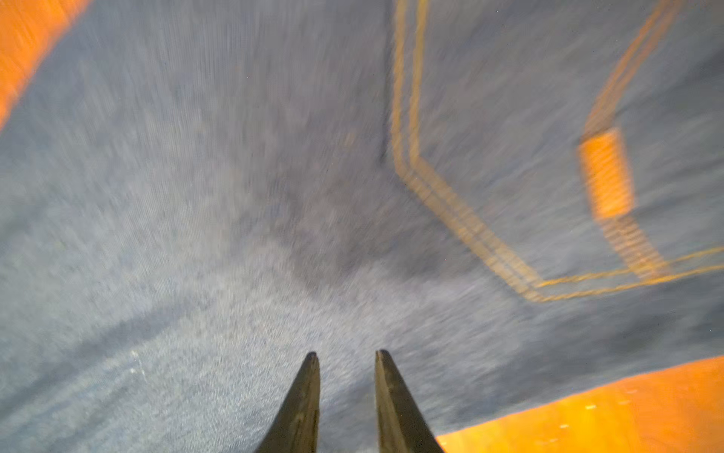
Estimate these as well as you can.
<question>Find the depth of the spot at (382, 375).
A: 15.1 centimetres
B: 8.2 centimetres</question>
<answer>B</answer>
<question>Work out how far the spot at (527, 293) is from the spot at (167, 373).
A: 70.4 centimetres
B: 36.5 centimetres
C: 18.9 centimetres</question>
<answer>C</answer>
<question>dist the spot at (382, 375) to the spot at (95, 373)?
A: 54.7 centimetres
B: 16.9 centimetres
C: 30.4 centimetres
D: 98.4 centimetres</question>
<answer>B</answer>
<question>Tell me how far into the scene the spot at (48, 365) sits, measured from the camera.
A: 29.1 centimetres
B: 14.3 centimetres</question>
<answer>B</answer>
<question>Judging from the image, how far is the spot at (48, 365) from the spot at (401, 321)?
A: 9.3 centimetres
B: 20.0 centimetres
C: 42.9 centimetres</question>
<answer>B</answer>
<question>In terms of distance to the camera, which is greater: the spot at (167, 373) or the spot at (215, 177)?
A: the spot at (167, 373)
B: the spot at (215, 177)</question>
<answer>A</answer>
<question>Estimate the camera's range to the spot at (95, 373).
A: 14.3 centimetres
B: 8.5 centimetres</question>
<answer>A</answer>
<question>Depth to the spot at (527, 293), please.
A: 17.6 centimetres
B: 11.6 centimetres</question>
<answer>B</answer>
